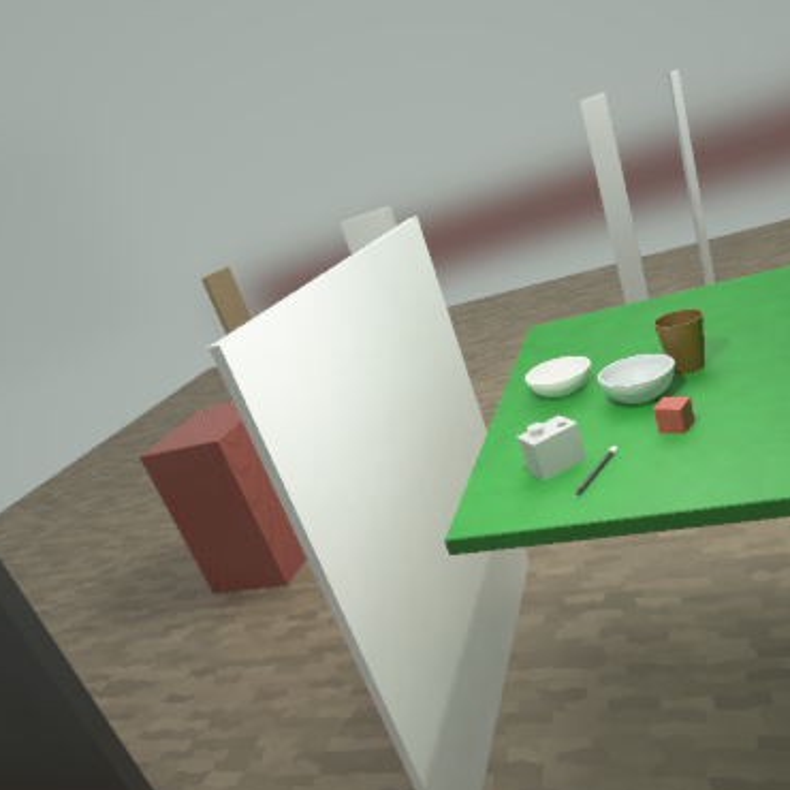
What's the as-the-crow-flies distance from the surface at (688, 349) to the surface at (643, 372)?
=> 9.0 centimeters.
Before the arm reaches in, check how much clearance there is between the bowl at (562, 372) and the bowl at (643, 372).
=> 5.2 centimeters.
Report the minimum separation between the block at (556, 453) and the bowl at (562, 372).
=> 20.0 centimeters.
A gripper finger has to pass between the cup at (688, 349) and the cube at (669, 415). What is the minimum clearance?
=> 17.8 centimeters.
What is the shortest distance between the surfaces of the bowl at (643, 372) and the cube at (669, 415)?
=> 5.8 centimeters.
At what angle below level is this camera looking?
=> 18°.
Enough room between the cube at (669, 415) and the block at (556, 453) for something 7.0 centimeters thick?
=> Yes.
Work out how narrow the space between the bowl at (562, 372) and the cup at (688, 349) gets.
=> 13.9 centimeters.
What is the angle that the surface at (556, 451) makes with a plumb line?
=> 0°.
